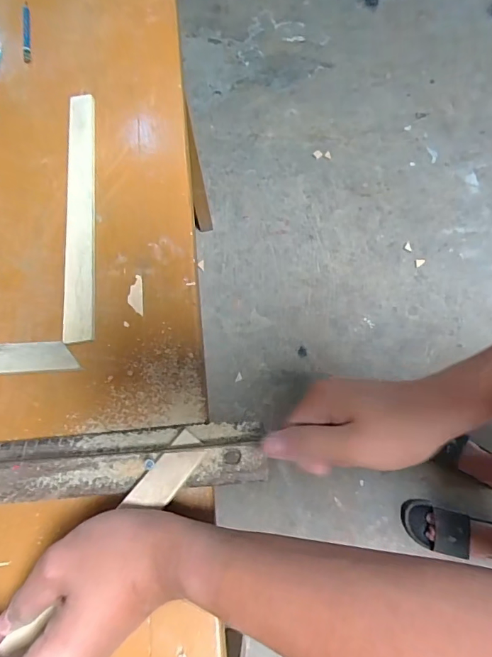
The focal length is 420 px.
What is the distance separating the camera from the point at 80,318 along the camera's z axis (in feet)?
1.272

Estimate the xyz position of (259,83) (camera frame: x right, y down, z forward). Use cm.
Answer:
(4.7, -87.7, 151.7)

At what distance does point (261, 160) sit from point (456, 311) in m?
0.778

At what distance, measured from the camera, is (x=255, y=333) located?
1223mm

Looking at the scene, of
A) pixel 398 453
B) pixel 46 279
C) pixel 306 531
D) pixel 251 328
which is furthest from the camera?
pixel 251 328

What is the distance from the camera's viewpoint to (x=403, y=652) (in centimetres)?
18.2

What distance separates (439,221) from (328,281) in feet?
1.337

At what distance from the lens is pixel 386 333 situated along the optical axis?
1.211m

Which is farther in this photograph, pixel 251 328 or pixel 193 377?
pixel 251 328

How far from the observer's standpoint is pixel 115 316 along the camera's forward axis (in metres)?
0.398

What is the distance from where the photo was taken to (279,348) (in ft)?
3.968

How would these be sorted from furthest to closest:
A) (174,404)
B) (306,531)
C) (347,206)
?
(347,206) > (306,531) > (174,404)

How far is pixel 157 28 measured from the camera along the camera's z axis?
52.3 cm

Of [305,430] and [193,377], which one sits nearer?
[305,430]

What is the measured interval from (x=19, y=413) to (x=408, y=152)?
1.431 m

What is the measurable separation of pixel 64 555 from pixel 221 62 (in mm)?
1690

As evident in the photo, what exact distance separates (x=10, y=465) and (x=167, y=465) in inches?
5.10

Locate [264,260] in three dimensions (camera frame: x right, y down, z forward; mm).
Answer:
(56, -211, 1304)

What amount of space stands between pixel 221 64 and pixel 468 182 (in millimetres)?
957

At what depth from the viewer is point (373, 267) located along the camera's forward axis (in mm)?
1281

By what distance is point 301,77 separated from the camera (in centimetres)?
151.2

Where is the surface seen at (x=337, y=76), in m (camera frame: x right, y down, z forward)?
(0.327, -0.896, 1.510)

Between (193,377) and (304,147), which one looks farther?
(304,147)
